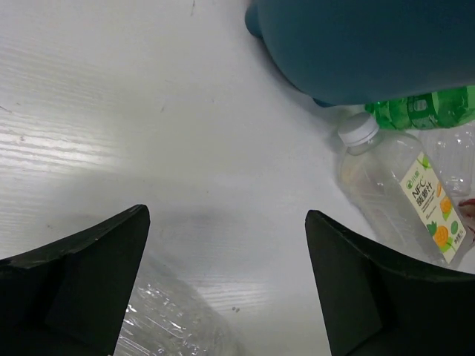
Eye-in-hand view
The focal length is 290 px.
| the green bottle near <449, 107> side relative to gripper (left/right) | right |
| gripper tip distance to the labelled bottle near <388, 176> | 227 mm |
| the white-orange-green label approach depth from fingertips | 114 mm |
